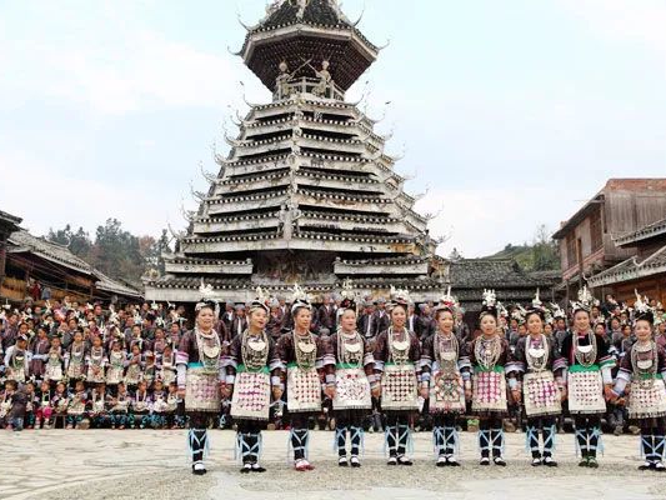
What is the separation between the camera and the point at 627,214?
90.1 ft

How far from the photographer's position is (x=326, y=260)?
81.3 ft

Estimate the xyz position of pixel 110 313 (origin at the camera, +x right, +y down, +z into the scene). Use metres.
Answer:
(-7.07, 2.01, 20.61)

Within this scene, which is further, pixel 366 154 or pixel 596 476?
pixel 366 154

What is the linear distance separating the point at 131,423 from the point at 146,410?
44 cm

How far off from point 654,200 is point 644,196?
17.9 inches

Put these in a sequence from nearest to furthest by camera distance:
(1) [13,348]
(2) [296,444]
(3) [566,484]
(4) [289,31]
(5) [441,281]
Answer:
(3) [566,484]
(2) [296,444]
(1) [13,348]
(5) [441,281]
(4) [289,31]

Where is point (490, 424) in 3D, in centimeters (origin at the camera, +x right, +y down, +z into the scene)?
(211, 233, 862)

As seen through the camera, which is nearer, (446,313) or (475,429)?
(446,313)

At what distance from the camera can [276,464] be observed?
340 inches

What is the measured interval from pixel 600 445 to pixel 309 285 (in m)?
14.9

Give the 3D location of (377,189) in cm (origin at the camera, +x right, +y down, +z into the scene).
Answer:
(180, -242, 2579)

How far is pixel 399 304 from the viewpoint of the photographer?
29.4ft

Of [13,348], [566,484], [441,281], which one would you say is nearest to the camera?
[566,484]

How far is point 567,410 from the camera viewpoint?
8.86 m

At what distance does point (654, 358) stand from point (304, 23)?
77.9ft

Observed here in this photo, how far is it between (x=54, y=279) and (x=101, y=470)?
24.7 meters

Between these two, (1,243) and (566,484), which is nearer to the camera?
(566,484)

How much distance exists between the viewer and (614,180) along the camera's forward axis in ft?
92.6

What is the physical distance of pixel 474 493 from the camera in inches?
245

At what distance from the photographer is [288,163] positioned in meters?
25.4

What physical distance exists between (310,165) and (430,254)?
6.01 metres

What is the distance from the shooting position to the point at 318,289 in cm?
2268
